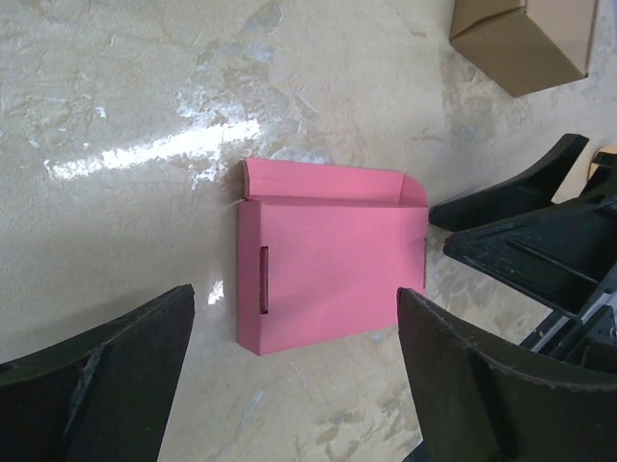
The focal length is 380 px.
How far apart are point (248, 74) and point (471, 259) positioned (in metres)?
0.169

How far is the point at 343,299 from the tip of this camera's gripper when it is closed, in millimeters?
76

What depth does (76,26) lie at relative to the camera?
0.538ft

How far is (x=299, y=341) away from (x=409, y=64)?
0.711 ft

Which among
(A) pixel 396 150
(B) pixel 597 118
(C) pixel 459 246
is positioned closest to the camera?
(C) pixel 459 246

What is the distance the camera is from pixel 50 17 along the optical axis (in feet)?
0.522

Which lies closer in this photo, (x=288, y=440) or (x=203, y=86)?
(x=203, y=86)

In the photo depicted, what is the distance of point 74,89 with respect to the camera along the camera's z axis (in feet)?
0.540

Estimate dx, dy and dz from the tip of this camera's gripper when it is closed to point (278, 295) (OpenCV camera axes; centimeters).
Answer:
(-1.1, 0.8, 4.7)

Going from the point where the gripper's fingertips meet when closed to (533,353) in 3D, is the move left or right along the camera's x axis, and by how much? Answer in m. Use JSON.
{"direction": "right", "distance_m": 0.058}

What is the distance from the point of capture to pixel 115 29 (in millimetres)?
172

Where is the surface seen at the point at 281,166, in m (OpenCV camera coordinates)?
(-0.020, -0.039, 0.219)

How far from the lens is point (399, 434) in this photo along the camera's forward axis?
0.953 ft

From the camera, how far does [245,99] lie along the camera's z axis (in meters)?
0.210

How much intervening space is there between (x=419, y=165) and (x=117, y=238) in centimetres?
21.7

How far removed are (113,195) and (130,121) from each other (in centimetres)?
3.6

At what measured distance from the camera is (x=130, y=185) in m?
0.179

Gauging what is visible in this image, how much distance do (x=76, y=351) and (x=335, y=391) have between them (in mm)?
200

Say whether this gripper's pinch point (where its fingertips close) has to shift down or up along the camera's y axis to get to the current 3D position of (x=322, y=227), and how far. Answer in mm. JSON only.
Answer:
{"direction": "up", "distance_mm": 28}

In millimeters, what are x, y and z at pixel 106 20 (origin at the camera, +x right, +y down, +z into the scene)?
(-96, -98, 170)

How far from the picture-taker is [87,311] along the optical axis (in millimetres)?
170

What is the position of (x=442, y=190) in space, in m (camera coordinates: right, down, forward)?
(0.105, -0.036, 0.308)

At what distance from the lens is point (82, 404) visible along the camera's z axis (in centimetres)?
7.6

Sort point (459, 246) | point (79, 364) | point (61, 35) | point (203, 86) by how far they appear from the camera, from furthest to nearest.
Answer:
point (459, 246) > point (203, 86) > point (61, 35) > point (79, 364)

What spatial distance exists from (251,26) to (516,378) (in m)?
0.215

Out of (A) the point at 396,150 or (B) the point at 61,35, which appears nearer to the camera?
(B) the point at 61,35

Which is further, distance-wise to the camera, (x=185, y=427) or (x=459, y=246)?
(x=459, y=246)
